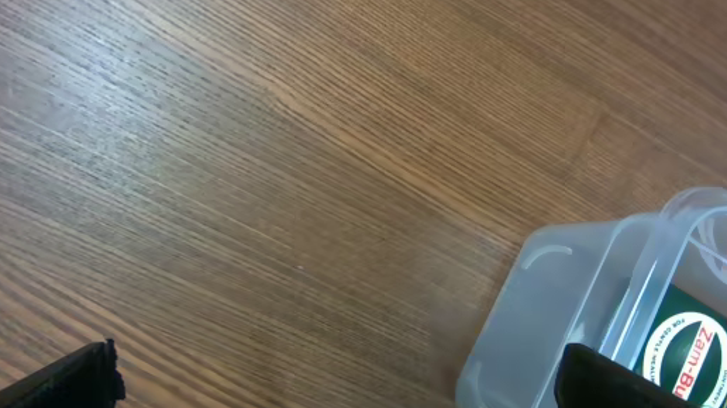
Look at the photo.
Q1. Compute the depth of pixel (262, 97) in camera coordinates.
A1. roughly 225 mm

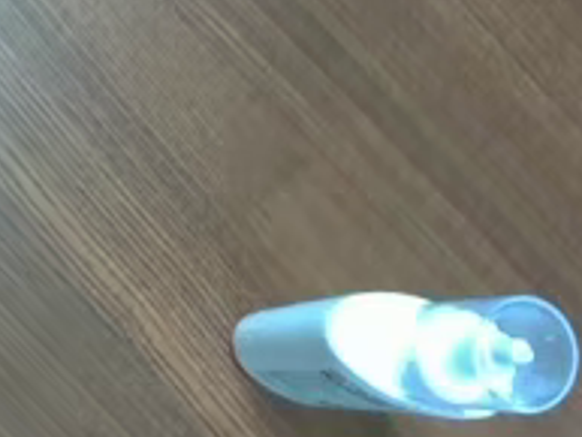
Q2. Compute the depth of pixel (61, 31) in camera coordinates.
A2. roughly 375 mm

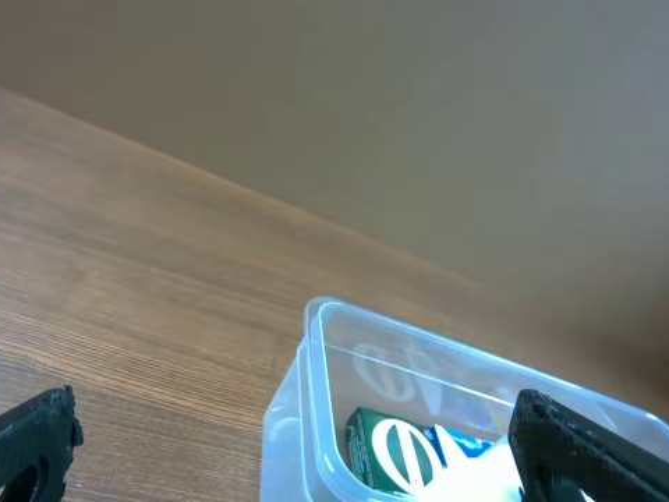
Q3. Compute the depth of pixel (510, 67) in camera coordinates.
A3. roughly 564 mm

